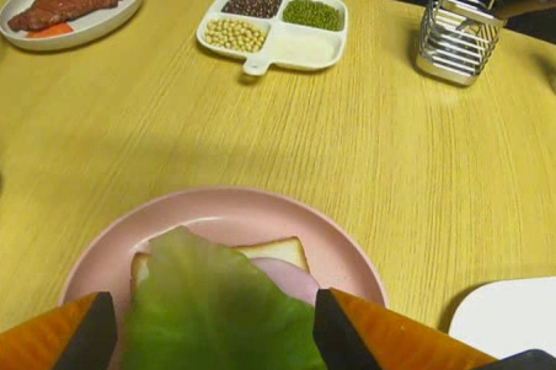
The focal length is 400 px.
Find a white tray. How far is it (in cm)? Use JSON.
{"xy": [303, 47], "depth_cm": 41.3}
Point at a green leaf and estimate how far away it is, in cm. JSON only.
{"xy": [222, 366], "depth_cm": 18.0}
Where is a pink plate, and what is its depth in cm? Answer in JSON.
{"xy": [238, 215], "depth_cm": 27.5}
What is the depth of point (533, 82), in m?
0.395
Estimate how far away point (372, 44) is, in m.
0.444
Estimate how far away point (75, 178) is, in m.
0.316
